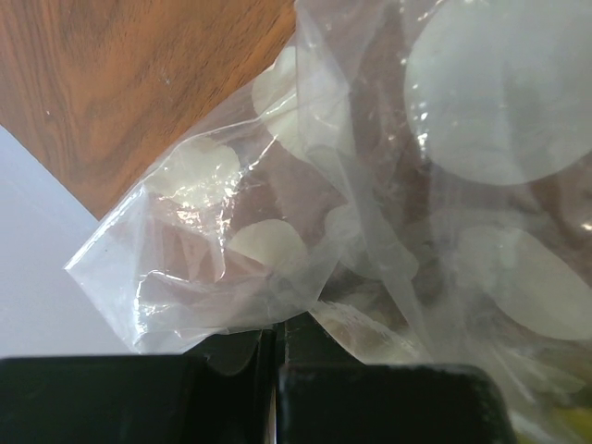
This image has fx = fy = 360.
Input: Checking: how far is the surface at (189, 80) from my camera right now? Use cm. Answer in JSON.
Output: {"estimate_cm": 10.1}
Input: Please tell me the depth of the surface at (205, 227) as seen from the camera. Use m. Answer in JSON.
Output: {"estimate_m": 0.122}
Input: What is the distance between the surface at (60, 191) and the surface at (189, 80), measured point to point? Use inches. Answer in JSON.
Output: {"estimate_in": 9.4}
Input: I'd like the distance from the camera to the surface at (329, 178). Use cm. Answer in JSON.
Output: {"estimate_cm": 8.9}
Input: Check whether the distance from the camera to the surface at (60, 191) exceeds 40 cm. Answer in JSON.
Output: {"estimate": false}
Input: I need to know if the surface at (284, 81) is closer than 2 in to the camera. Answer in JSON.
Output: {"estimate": false}
